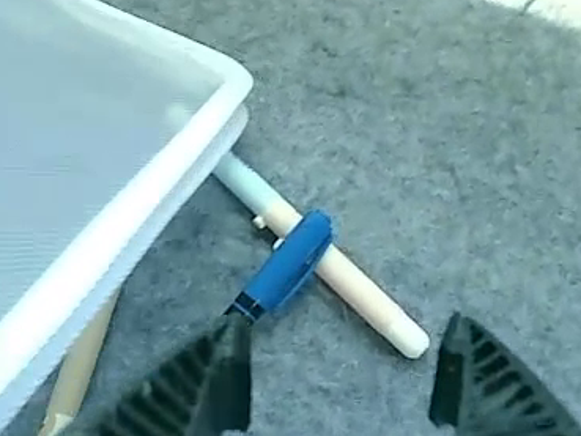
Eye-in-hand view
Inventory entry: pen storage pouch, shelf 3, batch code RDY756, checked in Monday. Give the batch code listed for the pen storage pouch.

The batch code is RDY756.

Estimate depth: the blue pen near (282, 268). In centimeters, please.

25.5 cm

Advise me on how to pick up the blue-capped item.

Grip it gently across its narrow width and lift it straight up, so the pale object it crosses isn't dragged along.

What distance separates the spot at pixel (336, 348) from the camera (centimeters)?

26.3 cm

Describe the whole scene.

Two dark, ridged gripper jaws reach in over a grey, felt-like surface. A pale, slender stick-like object lies there with a blue-capped item crossing it. A translucent white container with a thick rim fills the upper left, and part of a tan stick shows below it.

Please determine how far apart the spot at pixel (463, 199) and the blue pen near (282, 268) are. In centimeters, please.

8.3 cm

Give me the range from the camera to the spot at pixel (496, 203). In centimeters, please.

28.4 cm

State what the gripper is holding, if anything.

The gripper isn't holding anything; its jaws are open and empty.

